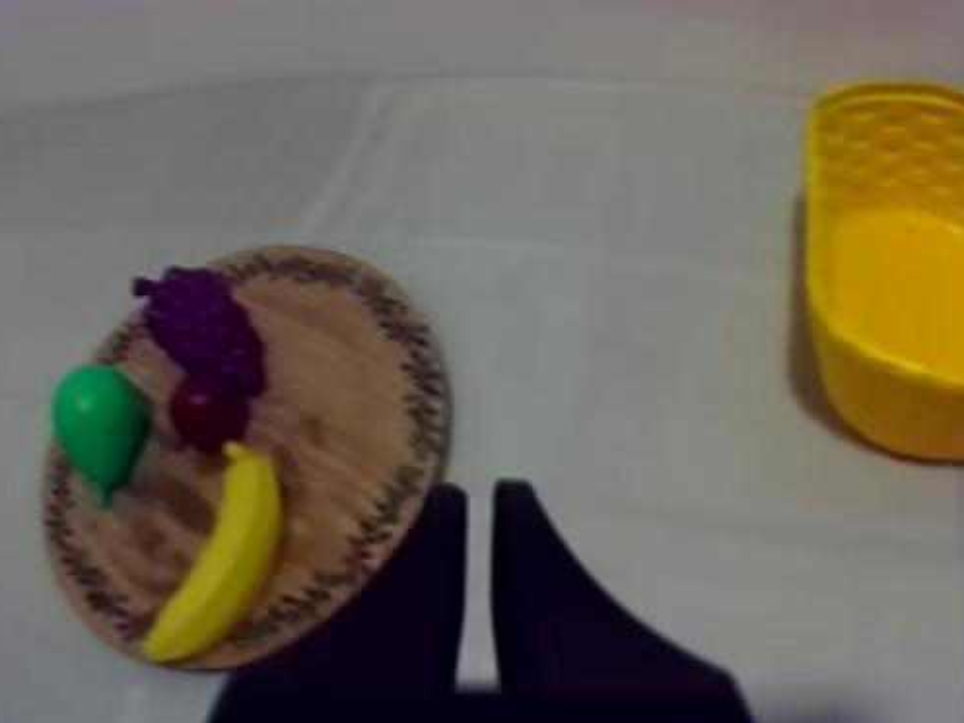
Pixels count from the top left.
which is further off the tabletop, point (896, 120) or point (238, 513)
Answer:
point (896, 120)
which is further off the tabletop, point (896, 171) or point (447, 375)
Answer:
point (896, 171)
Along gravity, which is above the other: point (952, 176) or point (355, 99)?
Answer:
point (952, 176)
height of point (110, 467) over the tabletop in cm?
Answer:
2
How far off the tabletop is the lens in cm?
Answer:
39
